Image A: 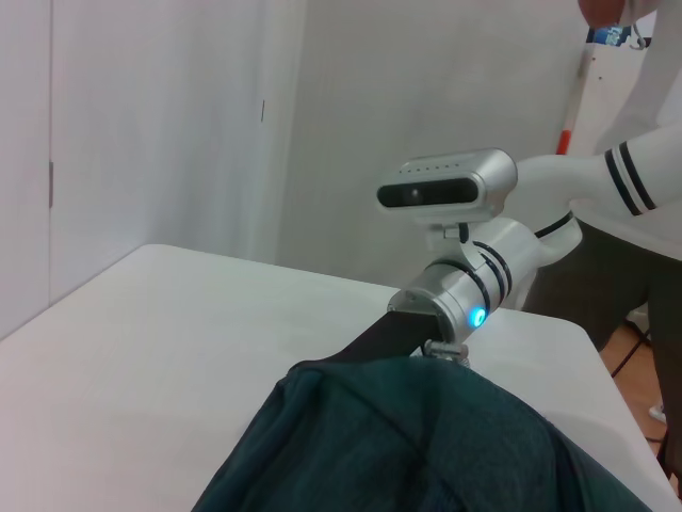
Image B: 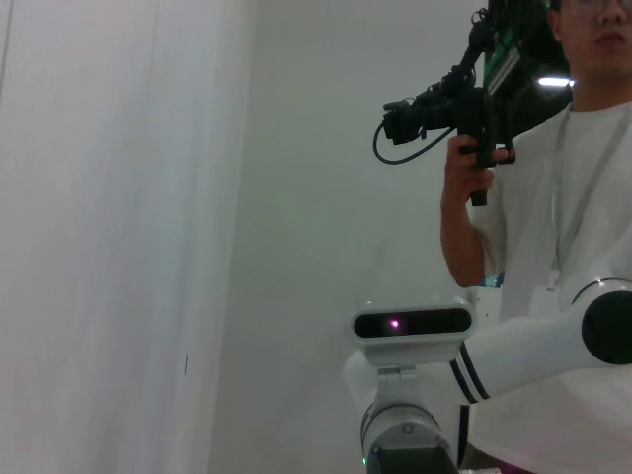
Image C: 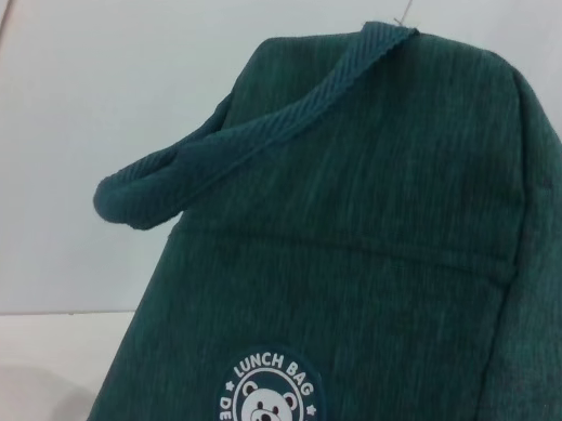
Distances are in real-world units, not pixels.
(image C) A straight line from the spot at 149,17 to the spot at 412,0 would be 30.8 cm long.
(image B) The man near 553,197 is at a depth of 92.1 cm.
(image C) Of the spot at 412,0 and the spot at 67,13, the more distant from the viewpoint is the spot at 412,0.
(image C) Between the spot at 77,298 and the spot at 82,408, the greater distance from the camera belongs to the spot at 77,298.
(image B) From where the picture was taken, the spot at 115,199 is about 84.3 cm away.
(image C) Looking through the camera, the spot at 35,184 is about 40.6 cm away.
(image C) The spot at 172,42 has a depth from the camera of 44.2 cm.
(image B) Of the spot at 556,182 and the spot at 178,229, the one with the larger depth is the spot at 178,229.
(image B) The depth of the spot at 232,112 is 146.9 cm.
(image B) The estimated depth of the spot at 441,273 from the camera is 165.4 cm.
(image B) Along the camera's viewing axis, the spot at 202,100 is 121.4 cm out.
